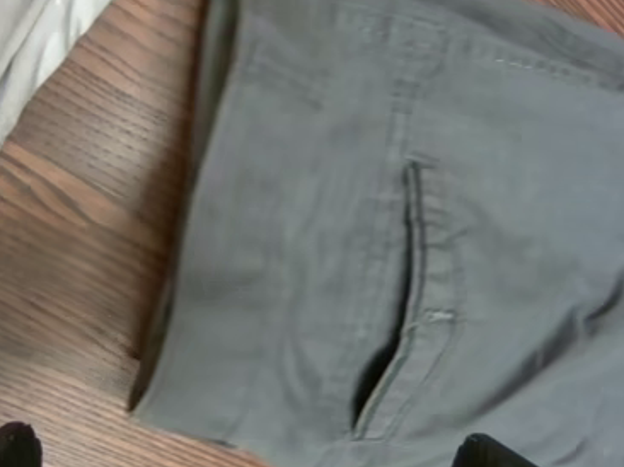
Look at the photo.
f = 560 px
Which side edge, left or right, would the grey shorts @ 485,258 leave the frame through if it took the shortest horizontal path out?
Right
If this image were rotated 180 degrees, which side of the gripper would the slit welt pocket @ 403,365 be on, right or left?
Left
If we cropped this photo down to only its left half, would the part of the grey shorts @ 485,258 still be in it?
No
